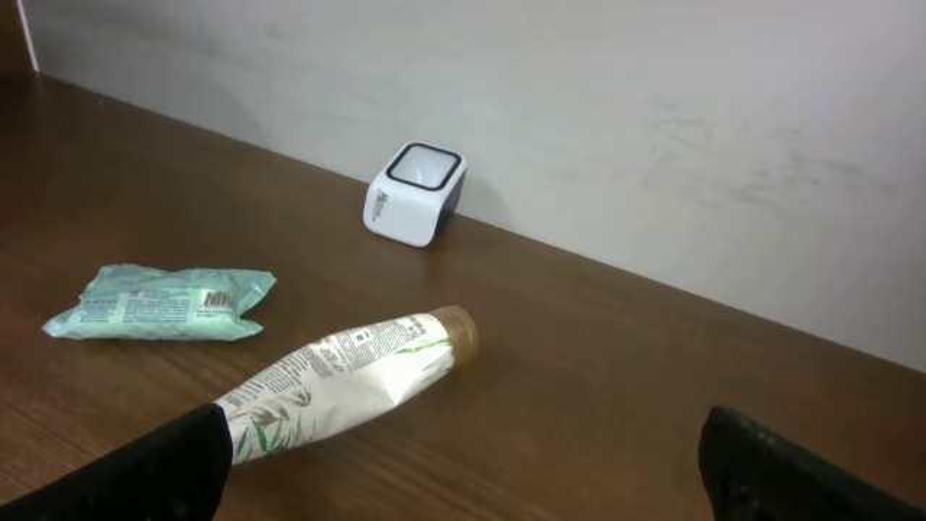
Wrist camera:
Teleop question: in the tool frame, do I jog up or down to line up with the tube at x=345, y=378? Down
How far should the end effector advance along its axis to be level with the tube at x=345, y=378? 16.4 cm
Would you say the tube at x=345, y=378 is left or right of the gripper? Left
